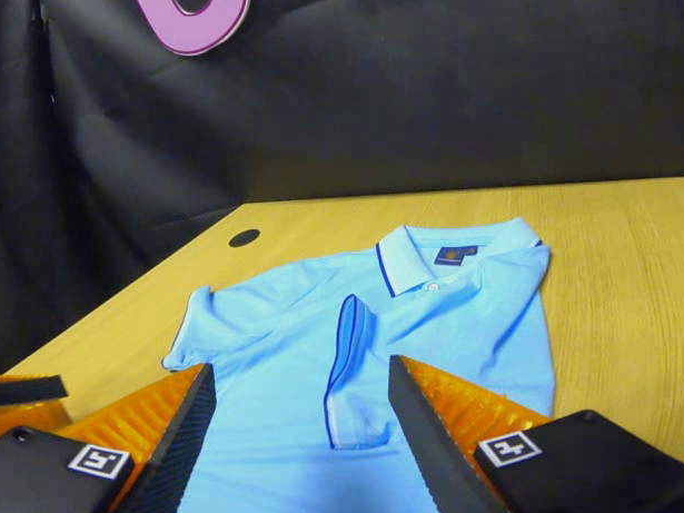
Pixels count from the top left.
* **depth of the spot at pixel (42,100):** 569 mm
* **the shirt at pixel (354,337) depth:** 286 mm
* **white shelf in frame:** No
